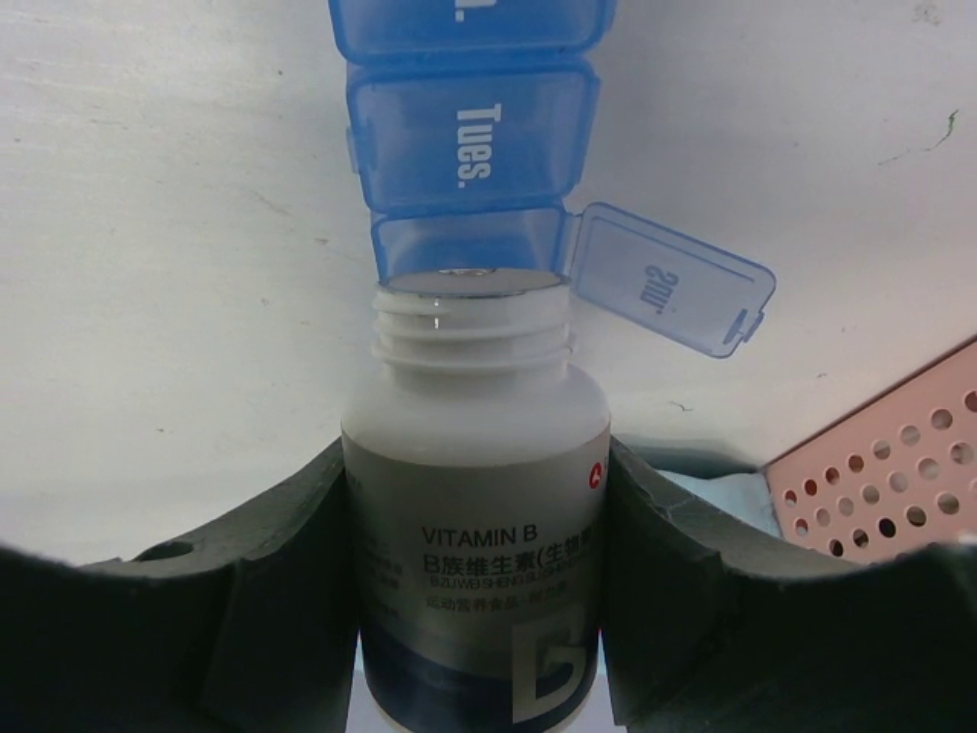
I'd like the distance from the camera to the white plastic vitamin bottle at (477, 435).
9.5 centimeters
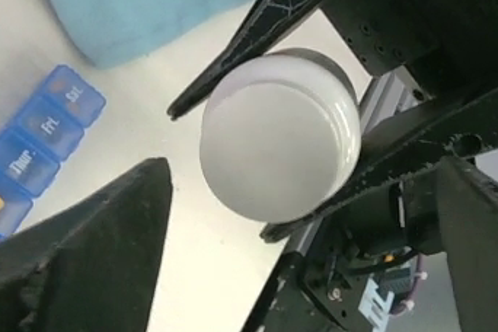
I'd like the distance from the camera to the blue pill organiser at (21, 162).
31.9 centimeters
